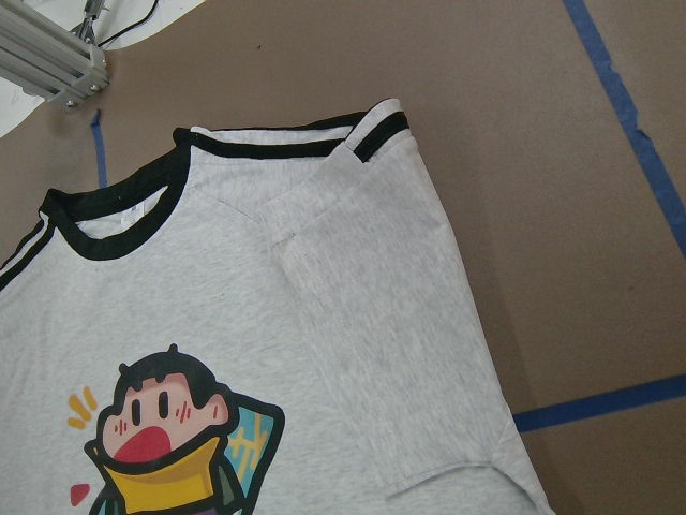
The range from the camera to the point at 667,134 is 269 mm.
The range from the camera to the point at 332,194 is 342 mm.
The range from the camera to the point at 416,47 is 347 mm.
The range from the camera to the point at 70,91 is 466 mm.
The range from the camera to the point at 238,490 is 334 mm.
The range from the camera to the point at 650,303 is 257 mm.
